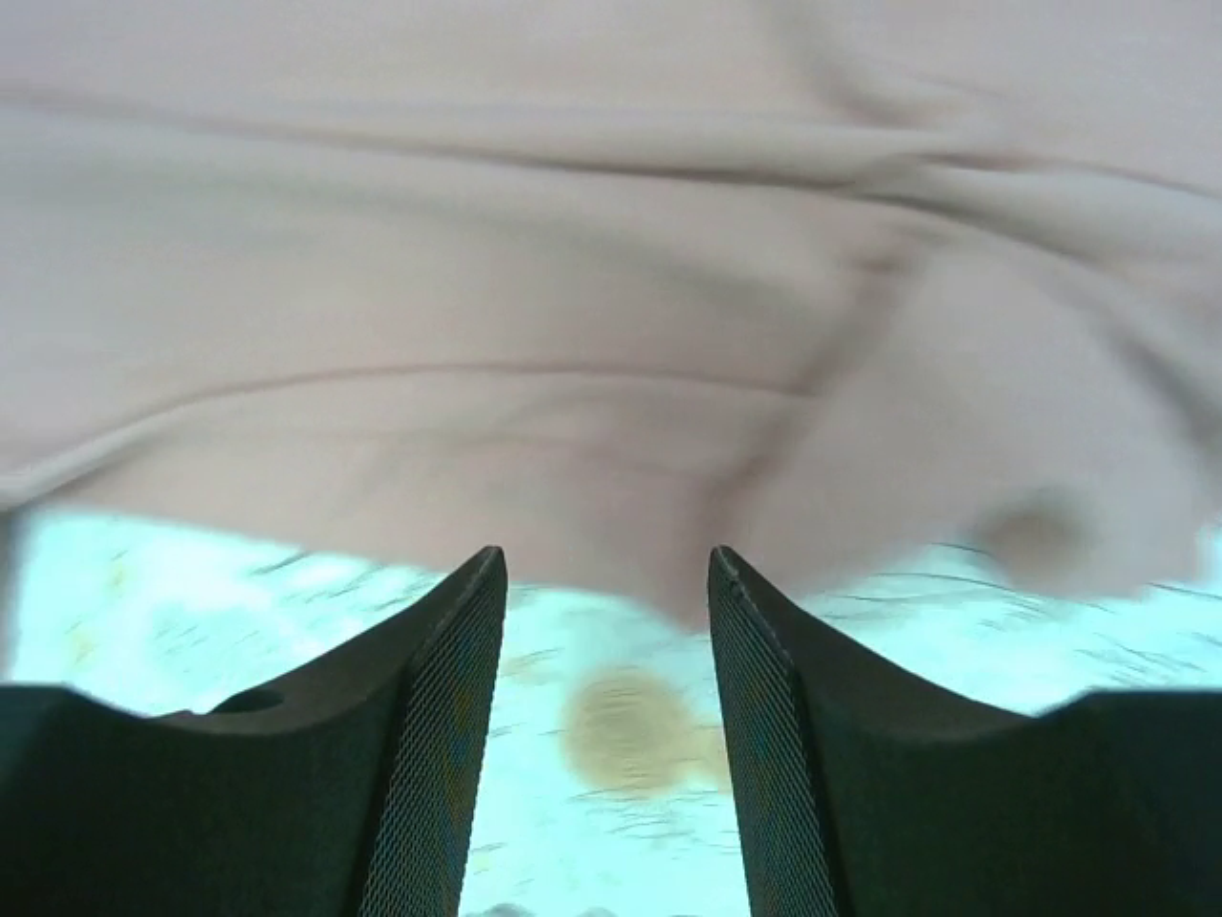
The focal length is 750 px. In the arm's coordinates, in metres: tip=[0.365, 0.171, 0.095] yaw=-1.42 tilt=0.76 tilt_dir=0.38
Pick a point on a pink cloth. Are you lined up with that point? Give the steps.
Pink cloth: pixel (604, 287)
Going straight down, the gripper lands at: (667, 494)
Offset right in the image ≈ -0.020 m
Offset up in the image ≈ 0.063 m
Image right, in the arm's axes = (cos(yaw), sin(yaw)) = (cos(-1.42), sin(-1.42)) = (0.150, -0.989)
Image up, in the arm's axes = (-sin(yaw), cos(yaw)) = (0.989, 0.150)
Move = offset right * image right + offset up * image up = -0.020 * (0.150, -0.989) + 0.063 * (0.989, 0.150) = (0.059, 0.029) m
New position = tip + move = (0.365, 0.171) + (0.059, 0.029) = (0.424, 0.200) m
Distance to move = sqrt(0.059^2 + 0.029^2) = 0.066 m
Lined up (within 0.02 m)? 0.066 >= 0.02, so no
